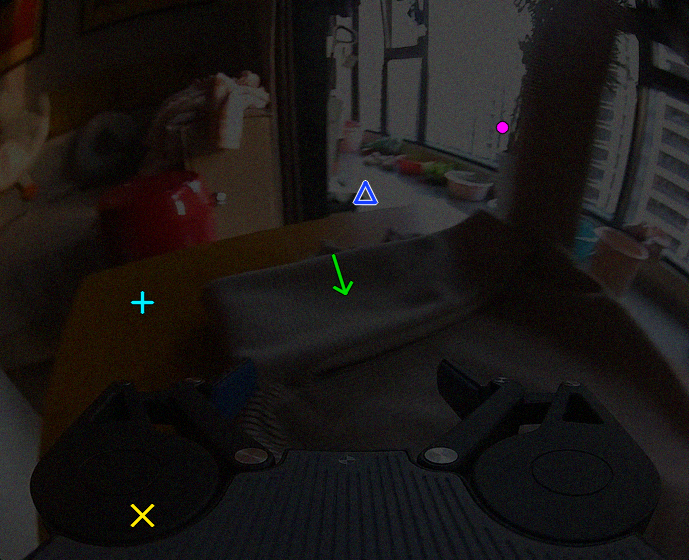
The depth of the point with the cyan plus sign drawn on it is 0.271 m.
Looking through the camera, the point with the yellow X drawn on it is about 0.038 m away.
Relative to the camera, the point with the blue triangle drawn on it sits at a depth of 2.173 m.
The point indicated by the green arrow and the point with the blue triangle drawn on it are 2.045 m apart.
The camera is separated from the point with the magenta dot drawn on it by 2.050 m.
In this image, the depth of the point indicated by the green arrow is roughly 0.238 m.
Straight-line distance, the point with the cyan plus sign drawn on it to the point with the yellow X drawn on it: 0.285 m.
